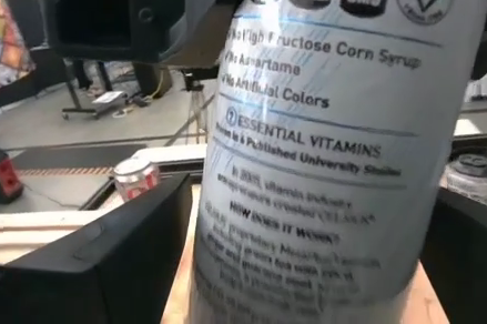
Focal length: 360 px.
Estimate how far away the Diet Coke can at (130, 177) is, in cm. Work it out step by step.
Physical size ≈ 6.4 cm
Edge pixels: (116, 185), (156, 165)
Size in pixels = √((156 - 116)² + (185 - 165)²) = 45 px
Depth = focal length · physical size / size in pixels = 360 · 6.4 / 45 = 51.2 cm
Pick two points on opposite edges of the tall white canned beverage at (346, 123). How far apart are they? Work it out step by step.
Physical size ≈ 4.7 cm
Edge pixels: (216, 106), (450, 138)
Size in pixels = √((450 - 216)² + (138 - 106)²) = 236 px
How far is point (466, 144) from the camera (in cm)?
64.2
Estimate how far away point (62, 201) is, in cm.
245.9
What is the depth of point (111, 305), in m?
0.062
